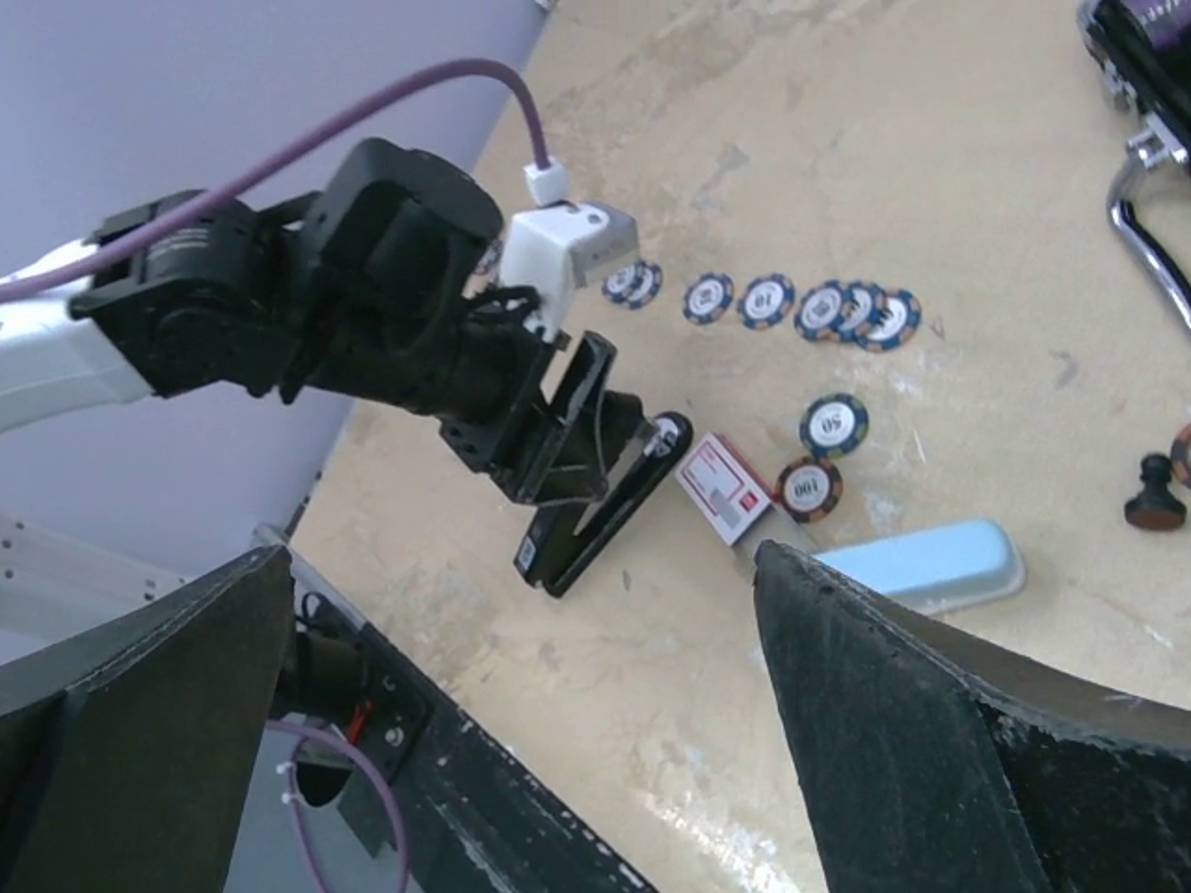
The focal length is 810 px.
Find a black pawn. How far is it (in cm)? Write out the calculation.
Location: (1152, 512)
Endpoints: (1155, 454), (1155, 531)
Size in pixels = 531 - 454 = 77 px
True size ~ 3.3 cm
Distance from the camera = focal length * true size / size in pixels = 810 * 3.3 / 77 = 34.7 cm
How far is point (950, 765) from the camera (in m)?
0.080
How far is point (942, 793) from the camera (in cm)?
8.2
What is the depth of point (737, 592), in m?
0.471
